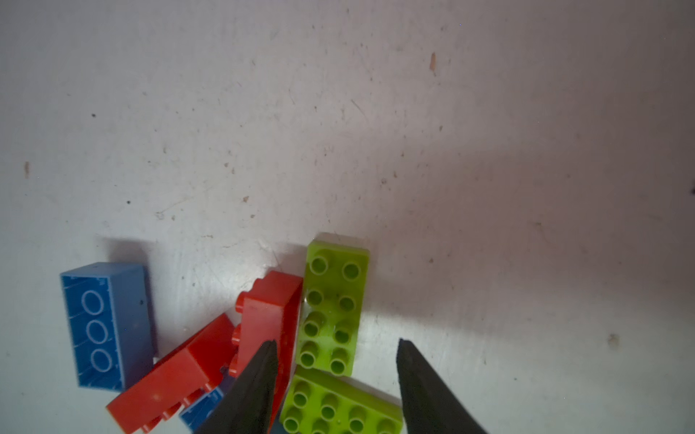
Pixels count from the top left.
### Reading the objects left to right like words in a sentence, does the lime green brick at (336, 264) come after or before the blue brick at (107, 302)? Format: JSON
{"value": "after"}

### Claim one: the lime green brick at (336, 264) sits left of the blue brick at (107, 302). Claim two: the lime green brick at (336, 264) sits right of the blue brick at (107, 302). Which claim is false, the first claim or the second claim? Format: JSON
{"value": "the first claim"}

